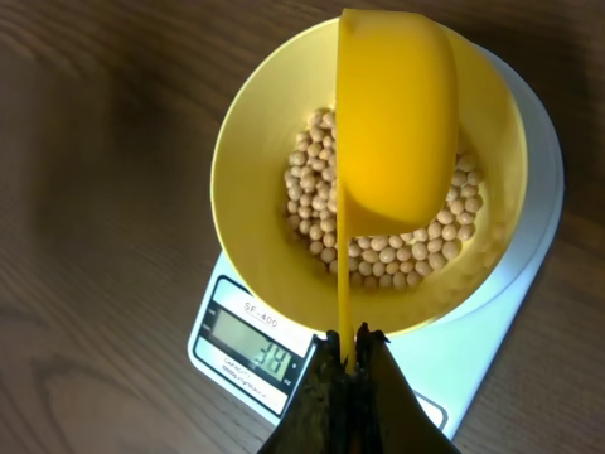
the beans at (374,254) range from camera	17.8 centimetres
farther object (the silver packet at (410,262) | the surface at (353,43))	Not in this picture
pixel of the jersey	No jersey in this image
